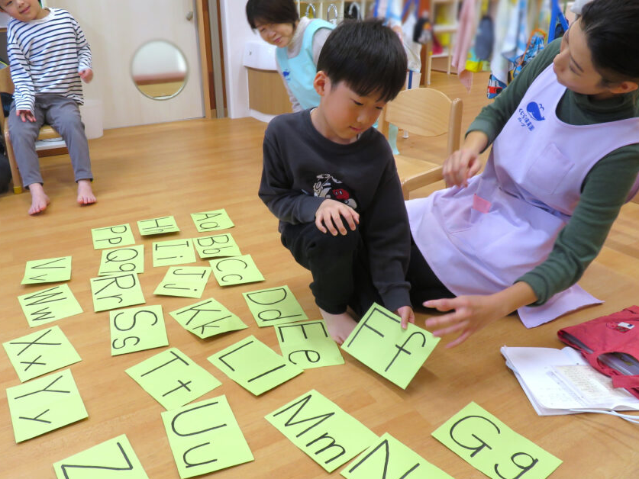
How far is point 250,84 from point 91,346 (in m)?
2.14

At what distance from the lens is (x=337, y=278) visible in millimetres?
1061

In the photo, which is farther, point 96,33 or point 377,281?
point 96,33

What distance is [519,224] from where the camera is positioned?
43.5 inches

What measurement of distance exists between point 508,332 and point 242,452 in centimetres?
64

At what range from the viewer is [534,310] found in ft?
3.90

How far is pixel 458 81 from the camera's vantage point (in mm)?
449

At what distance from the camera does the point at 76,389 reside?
0.95 m

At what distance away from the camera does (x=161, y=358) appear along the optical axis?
1.03 metres

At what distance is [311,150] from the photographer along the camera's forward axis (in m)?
1.01

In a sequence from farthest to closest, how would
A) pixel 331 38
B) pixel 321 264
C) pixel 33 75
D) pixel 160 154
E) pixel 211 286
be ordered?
pixel 160 154 → pixel 33 75 → pixel 211 286 → pixel 321 264 → pixel 331 38

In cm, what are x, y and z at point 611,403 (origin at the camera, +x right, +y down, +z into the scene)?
(51, 29, 95)

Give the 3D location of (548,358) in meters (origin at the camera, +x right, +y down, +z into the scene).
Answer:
(0.45, 0.23, 1.05)

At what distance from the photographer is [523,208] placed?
1114mm

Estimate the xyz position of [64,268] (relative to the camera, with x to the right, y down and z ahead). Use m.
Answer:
(-0.68, 0.08, 1.36)

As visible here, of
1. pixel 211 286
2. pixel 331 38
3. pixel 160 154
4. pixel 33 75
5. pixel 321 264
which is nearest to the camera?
pixel 331 38

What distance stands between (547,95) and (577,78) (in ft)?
0.73

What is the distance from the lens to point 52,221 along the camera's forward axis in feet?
5.46

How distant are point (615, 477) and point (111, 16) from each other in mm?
2737

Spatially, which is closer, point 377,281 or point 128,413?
point 128,413

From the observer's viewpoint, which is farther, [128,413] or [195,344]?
[195,344]

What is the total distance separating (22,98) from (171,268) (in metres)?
1.00

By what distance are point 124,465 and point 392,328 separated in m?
0.52
